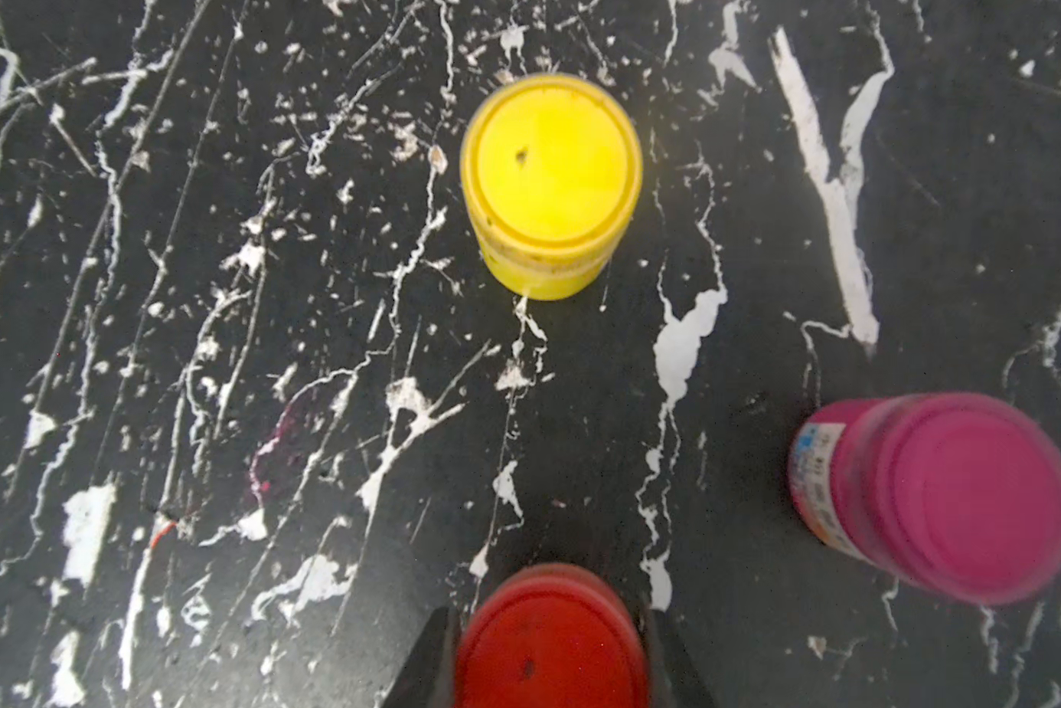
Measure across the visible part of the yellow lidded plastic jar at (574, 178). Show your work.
Actual span ≈ 3.3 cm
Opposite edges: (467, 211), (642, 158)
Span in pixels = √((642 − 467)² + (211 − 158)²) = 183 px
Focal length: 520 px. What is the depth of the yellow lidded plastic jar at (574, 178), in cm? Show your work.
Distance = focal length × actual span / span in pixels = 520 × 3.3 / 183 = 9.4 cm
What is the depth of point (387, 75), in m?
0.128
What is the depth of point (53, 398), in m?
0.115
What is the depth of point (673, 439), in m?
0.122
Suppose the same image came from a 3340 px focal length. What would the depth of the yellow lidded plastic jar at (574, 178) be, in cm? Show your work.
Distance = focal length × actual span / span in pixels = 3340 × 3.3 / 183 = 60.2 cm
